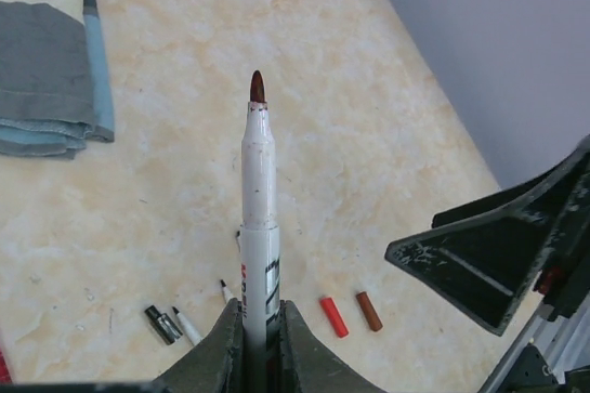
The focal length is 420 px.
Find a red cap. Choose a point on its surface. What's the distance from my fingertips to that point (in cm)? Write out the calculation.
Where the fingertips would meet: pixel (264, 311), depth ≈ 14.9 cm
Red cap: pixel (327, 304), depth ≈ 41.5 cm
Ahead = object depth - fingertip depth = 41.5 - 14.9 = 26.6 cm
Right of the fingertips ≈ 6.3 cm
Down from the fingertips ≈ 2.7 cm
Total distance = √(ahead² + right² + down²) = √(26.6² + 6.3² + 2.7²) = 27.5 cm
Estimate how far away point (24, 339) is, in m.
0.288
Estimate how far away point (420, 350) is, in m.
0.469
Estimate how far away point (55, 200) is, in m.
0.324
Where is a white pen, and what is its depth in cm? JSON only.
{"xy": [260, 250], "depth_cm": 10.4}
